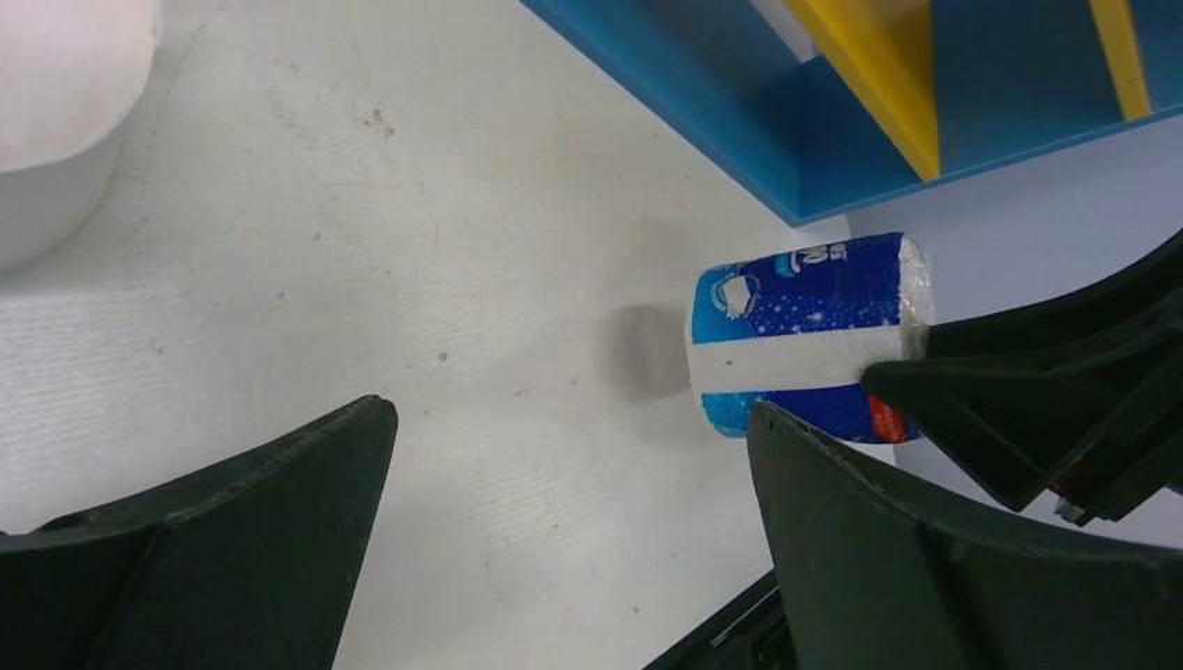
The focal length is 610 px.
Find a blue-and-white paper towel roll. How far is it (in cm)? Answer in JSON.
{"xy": [819, 310], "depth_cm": 29.2}
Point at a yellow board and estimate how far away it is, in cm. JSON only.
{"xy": [872, 34], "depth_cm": 44.4}
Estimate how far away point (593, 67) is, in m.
0.443
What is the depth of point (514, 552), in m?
0.339
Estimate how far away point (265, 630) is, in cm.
9.2
